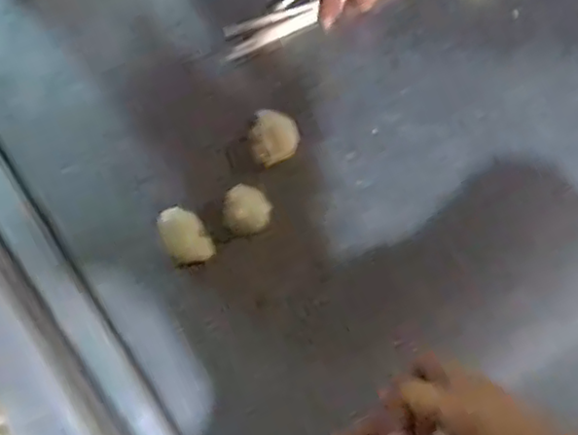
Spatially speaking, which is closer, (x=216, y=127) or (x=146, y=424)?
(x=146, y=424)

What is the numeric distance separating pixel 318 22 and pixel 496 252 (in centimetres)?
28.3

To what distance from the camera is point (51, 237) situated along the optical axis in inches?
22.14

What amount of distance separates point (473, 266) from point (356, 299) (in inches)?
4.31

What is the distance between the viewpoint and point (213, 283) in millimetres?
564

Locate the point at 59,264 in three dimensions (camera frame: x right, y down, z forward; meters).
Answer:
(-0.199, 0.041, 0.554)

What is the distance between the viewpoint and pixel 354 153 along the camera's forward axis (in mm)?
591

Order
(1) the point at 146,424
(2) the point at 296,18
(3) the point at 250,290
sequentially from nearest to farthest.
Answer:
1. (1) the point at 146,424
2. (3) the point at 250,290
3. (2) the point at 296,18

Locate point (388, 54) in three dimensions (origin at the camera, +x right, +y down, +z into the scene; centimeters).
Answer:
(10.1, -16.5, 64.3)

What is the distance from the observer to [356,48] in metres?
0.644

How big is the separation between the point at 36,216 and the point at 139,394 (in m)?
0.186

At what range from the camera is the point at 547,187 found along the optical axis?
1.951 ft

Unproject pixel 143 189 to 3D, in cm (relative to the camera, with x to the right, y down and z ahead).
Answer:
(-13.5, -2.6, 59.4)

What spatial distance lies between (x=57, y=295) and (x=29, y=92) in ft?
0.732

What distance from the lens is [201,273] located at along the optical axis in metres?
0.563

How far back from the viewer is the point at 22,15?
2.190ft

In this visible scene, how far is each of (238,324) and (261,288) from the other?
37 millimetres

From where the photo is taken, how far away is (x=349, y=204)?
1.907ft

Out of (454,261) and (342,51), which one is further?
(342,51)

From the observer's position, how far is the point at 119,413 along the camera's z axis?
0.506 meters

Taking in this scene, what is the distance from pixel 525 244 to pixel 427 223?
3.66 inches

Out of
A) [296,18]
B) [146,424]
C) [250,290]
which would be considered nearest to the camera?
[146,424]
